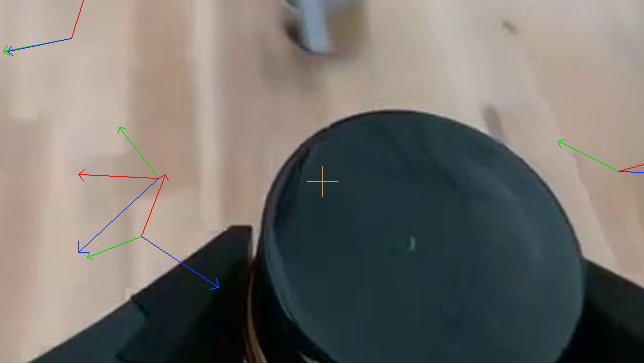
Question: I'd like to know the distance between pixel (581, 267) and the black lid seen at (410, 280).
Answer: 24 millimeters.

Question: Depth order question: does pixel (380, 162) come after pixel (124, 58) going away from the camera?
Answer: No.

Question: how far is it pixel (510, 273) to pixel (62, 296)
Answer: 324 millimeters.

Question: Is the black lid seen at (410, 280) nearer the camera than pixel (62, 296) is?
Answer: Yes.

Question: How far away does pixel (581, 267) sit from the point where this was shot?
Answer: 79 millimeters.

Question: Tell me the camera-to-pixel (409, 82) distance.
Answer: 383 millimeters.

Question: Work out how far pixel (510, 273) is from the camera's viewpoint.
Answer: 76 millimeters.

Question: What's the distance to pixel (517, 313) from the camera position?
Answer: 73 millimeters.

